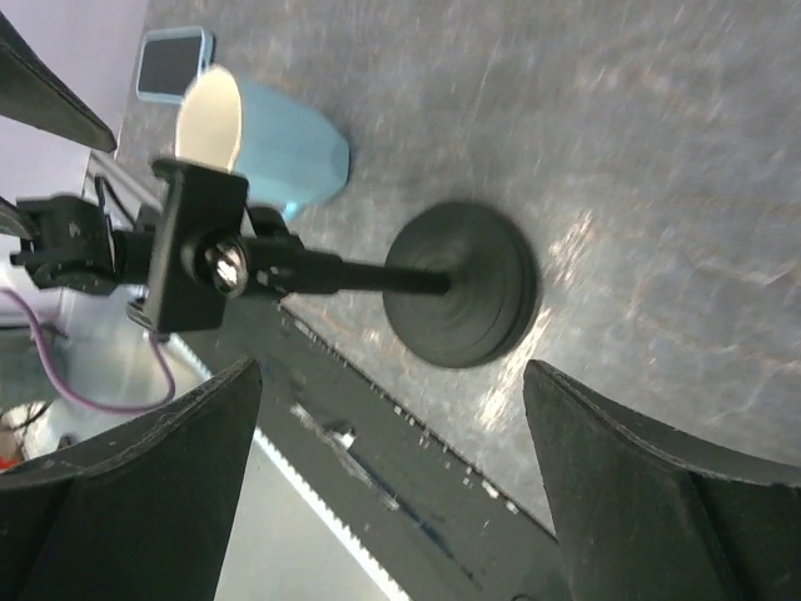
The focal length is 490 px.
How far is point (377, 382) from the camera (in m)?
0.38
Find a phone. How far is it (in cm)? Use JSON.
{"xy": [177, 55], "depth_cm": 55.2}
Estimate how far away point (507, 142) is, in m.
0.31
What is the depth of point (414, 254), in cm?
33.7
